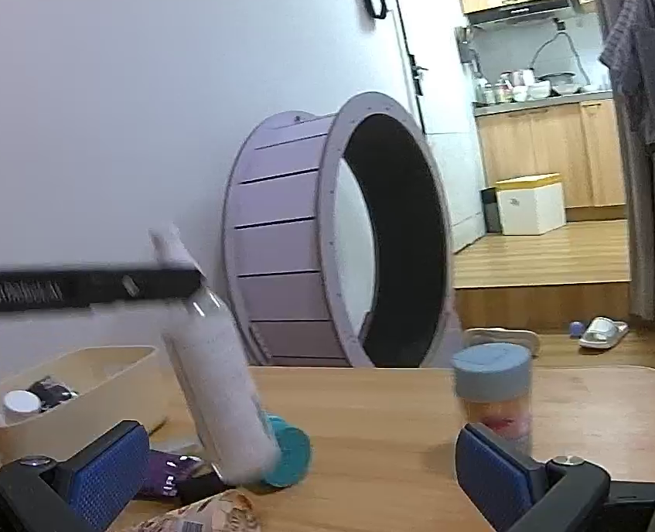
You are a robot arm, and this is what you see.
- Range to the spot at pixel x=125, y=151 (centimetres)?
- ~126.0 cm
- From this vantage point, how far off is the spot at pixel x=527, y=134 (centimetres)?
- ~343.3 cm
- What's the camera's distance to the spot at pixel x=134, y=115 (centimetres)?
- ~128.3 cm
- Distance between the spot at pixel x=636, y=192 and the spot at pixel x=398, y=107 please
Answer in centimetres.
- ~88.8 cm
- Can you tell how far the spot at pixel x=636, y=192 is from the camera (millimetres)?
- ~1758 mm
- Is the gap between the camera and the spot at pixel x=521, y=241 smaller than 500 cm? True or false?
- True
